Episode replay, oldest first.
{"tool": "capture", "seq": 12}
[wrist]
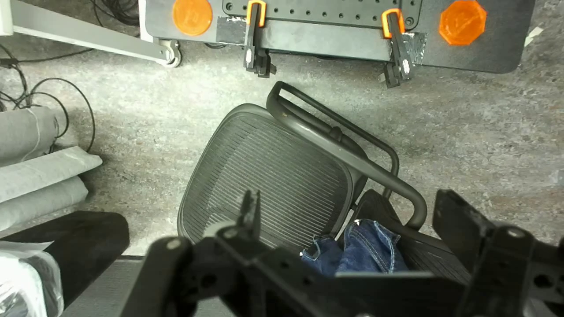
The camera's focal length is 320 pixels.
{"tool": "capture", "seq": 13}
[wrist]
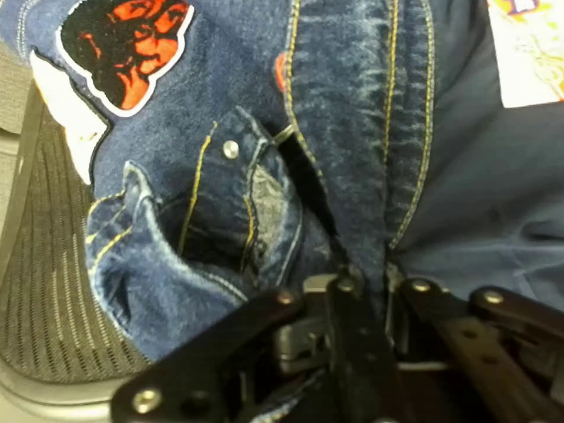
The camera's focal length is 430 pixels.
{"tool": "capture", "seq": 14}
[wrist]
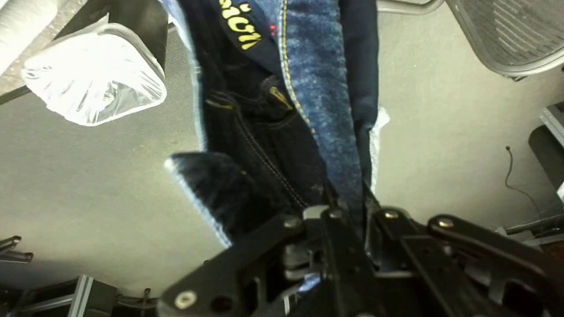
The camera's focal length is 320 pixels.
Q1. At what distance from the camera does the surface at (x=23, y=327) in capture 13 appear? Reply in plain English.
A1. From the lens, the surface at (x=23, y=327) in capture 13 is about 29.9 cm away.

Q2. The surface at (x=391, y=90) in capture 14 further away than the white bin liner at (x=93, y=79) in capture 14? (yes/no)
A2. Yes.

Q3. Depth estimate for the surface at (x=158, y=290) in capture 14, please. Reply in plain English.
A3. The surface at (x=158, y=290) in capture 14 is at a depth of 432.9 cm.

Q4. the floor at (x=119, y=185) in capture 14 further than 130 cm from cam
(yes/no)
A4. Yes.

